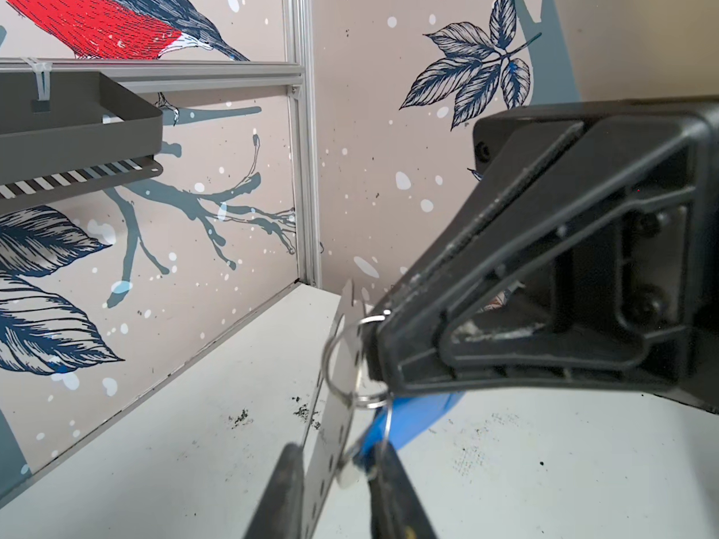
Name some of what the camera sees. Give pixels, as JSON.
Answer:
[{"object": "wire ring", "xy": [371, 402]}, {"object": "blue tag", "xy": [418, 416]}]

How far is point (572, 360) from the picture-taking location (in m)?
0.102

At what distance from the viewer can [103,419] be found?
54.6cm

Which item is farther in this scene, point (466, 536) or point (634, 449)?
point (634, 449)

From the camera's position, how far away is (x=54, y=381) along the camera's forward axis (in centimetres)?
48.1

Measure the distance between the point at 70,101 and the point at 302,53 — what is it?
0.440 m

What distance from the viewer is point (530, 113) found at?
12.6 cm

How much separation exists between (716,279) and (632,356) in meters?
0.026

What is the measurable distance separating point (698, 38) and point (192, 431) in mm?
575

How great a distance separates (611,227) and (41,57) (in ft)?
1.809

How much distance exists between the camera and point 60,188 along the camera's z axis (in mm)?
317

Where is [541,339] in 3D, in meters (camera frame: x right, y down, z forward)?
(0.048, 0.017, 0.109)

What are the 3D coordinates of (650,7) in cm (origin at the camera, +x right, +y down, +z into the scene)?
(7.1, -6.1, 9.6)

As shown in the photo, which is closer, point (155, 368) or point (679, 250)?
point (679, 250)

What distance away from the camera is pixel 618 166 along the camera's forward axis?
0.287 feet

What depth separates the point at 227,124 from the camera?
635mm

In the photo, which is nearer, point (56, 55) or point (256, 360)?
point (56, 55)

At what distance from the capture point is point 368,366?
9.2cm
